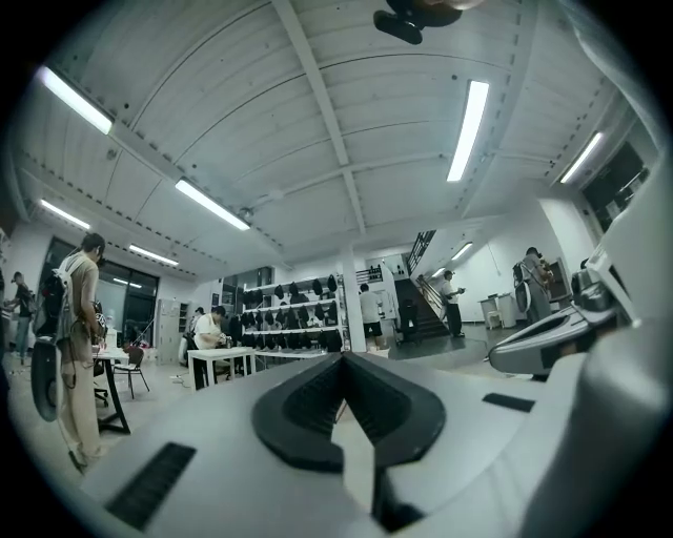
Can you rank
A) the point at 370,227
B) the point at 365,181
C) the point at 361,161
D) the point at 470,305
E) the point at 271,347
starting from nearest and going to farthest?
the point at 361,161
the point at 365,181
the point at 271,347
the point at 370,227
the point at 470,305

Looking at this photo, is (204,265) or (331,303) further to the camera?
(204,265)

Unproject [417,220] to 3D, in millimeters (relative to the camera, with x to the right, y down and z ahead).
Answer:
(1574, -1054, 2881)

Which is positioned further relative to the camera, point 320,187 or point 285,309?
point 285,309

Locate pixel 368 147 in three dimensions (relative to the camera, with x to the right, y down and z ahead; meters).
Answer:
(0.341, -1.441, 1.526)

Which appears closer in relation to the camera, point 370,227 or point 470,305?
point 370,227

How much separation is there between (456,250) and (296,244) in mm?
4659

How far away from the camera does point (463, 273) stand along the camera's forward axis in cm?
450.2

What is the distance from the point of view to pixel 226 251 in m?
3.27

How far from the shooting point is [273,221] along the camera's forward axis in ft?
8.53

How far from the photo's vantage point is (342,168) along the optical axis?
5.169ft

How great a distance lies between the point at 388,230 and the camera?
298.9 cm

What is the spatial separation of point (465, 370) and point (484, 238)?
3.33 meters

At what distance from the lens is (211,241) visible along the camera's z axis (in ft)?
9.11

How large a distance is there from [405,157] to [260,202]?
2.11 m

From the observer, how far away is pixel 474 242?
3.64 meters

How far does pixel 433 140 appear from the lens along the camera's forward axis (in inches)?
54.31

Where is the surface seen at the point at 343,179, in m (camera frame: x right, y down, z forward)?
(0.060, -1.268, 1.956)

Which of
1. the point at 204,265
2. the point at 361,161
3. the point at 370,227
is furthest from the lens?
the point at 204,265

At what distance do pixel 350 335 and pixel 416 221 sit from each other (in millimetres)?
2526

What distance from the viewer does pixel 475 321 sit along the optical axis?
4.11 metres

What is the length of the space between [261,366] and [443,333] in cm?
478.9

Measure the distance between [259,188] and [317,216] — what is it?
1063 millimetres
